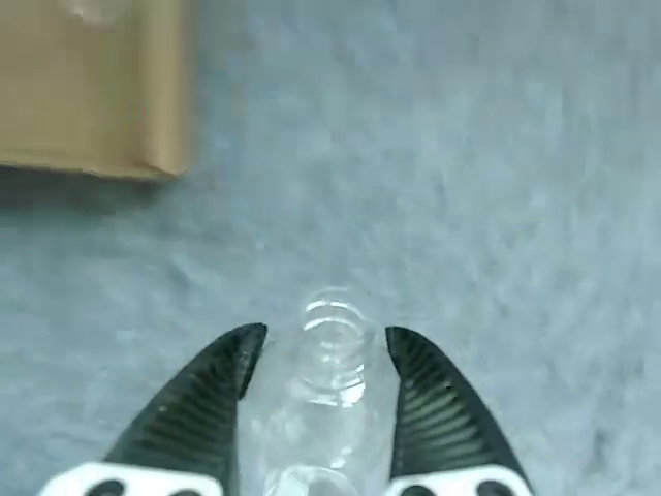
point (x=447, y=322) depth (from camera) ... 23.2 cm
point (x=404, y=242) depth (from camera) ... 22.4 cm
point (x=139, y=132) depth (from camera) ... 20.7 cm
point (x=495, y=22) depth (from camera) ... 21.2 cm
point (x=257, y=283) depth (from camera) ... 22.1 cm
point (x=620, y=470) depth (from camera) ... 25.2 cm
